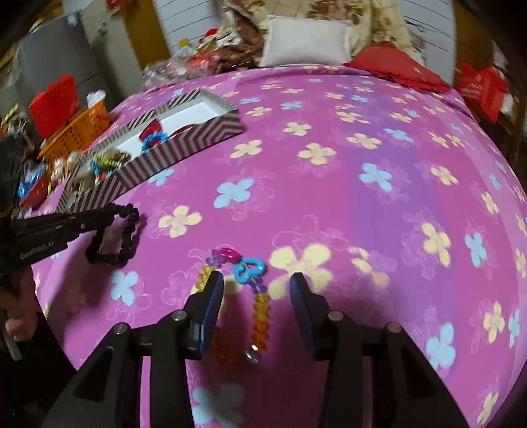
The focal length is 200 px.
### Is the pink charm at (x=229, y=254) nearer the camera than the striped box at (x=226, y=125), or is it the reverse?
pink charm

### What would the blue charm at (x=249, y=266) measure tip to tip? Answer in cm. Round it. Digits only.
2

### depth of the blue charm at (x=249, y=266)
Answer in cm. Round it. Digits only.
14

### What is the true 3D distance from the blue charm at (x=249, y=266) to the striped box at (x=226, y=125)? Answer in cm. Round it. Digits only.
19

